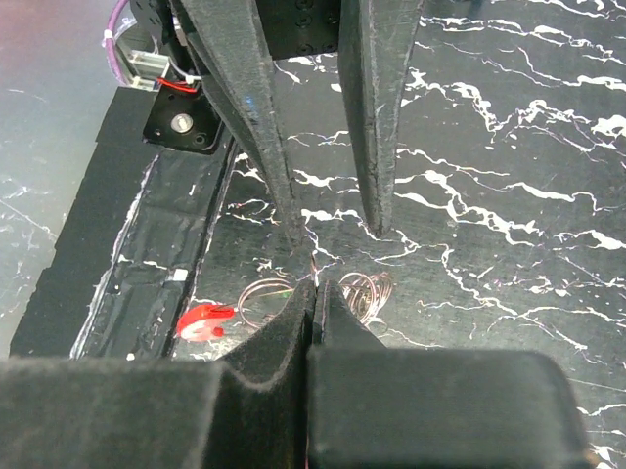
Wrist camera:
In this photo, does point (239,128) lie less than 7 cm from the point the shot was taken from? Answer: Nope
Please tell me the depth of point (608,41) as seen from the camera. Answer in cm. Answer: 43.3
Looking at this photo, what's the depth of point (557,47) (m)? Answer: 0.432
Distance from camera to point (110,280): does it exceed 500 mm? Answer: Nope
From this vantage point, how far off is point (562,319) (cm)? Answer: 33.8
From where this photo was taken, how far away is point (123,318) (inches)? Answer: 13.9
